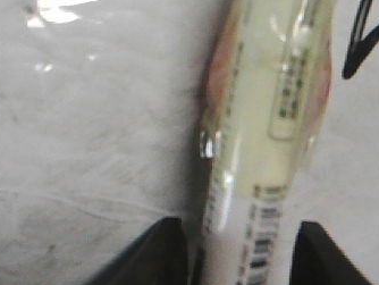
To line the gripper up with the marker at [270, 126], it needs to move 0.6 centimeters to the right.
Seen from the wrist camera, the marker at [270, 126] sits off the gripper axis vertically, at 3.1 centimeters up.
